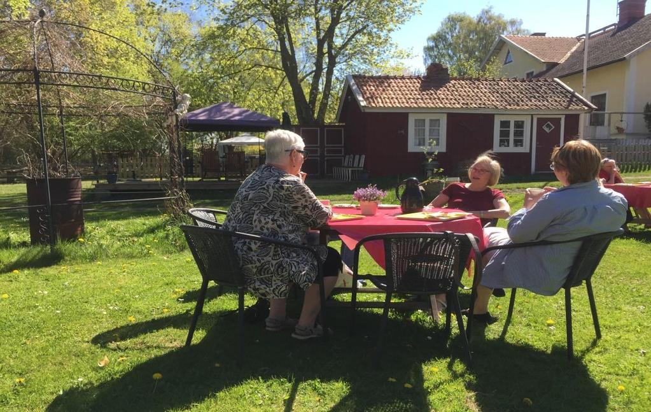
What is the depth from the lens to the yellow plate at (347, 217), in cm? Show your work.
Edges: (331, 217), (364, 217)
Real size across the line of sight ~ 24.6 cm
Size in pixels = 364 - 331 = 33 px
Focal length ~ 470 px
Depth = focal length * real size / size in pixels = 470 * 24.6 / 33 = 350.4 cm
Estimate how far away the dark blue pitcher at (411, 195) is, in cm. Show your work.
Edges: (409, 177), (409, 213)
Real size across the line of sight ~ 29.1 cm
Size in pixels = 213 - 177 = 36 px
Depth = focal length * real size / size in pixels = 470 * 29.1 / 36 = 379.9 cm
